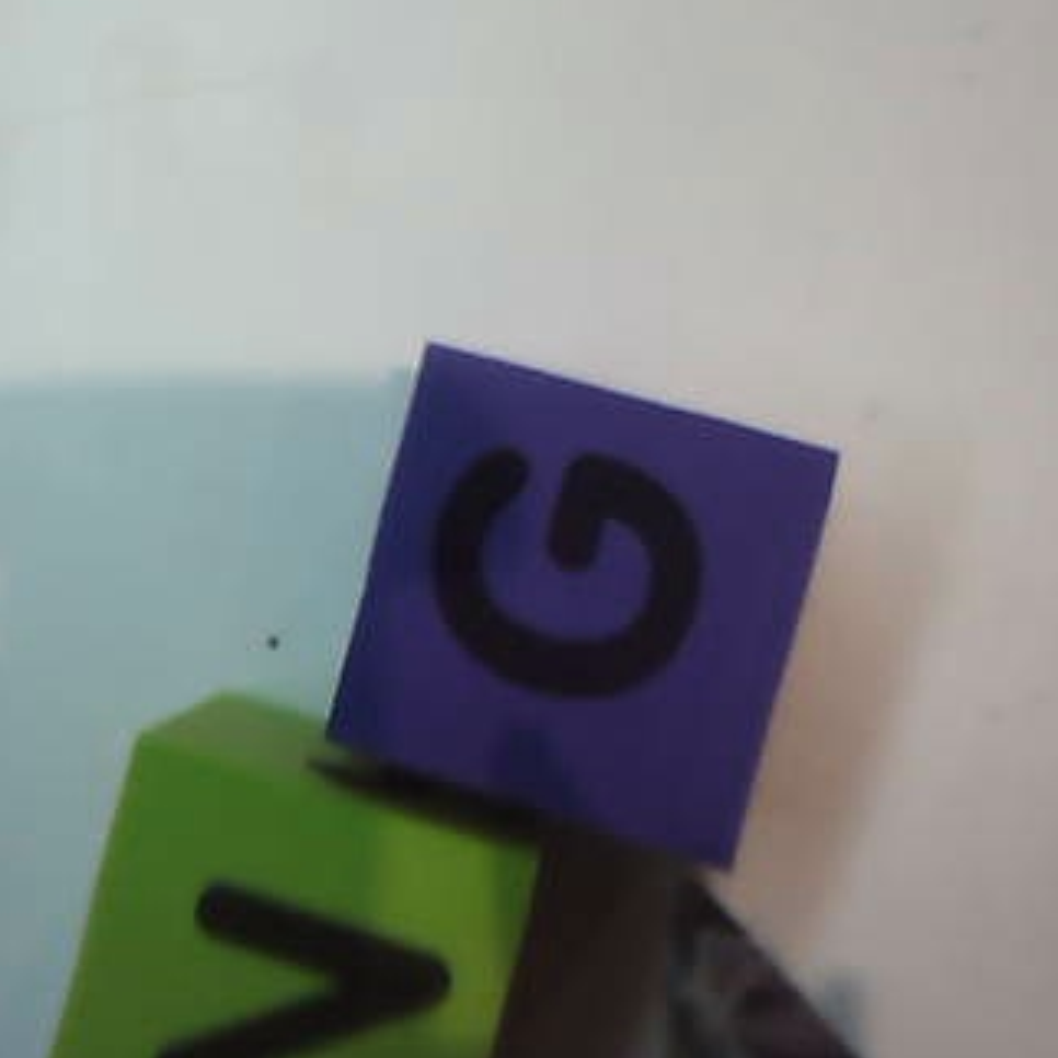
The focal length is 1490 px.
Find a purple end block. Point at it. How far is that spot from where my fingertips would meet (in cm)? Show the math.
Where the fingertips would meet: pixel (181, 937), depth ≈ 9.5 cm
Purple end block: pixel (596, 556), depth ≈ 17.5 cm
Ahead = object depth − fingertip depth = 17.5 − 9.5 = 8.0 cm
Right of the fingertips ≈ 4.1 cm
Down from the fingertips ≈ -1.2 cm
Total distance = √(ahead² + right² + down²) = √(8.0² + 4.1² + (-1.2)²) = 9.1 cm
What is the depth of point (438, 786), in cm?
19.4
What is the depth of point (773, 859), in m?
0.22
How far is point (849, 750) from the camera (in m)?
0.22
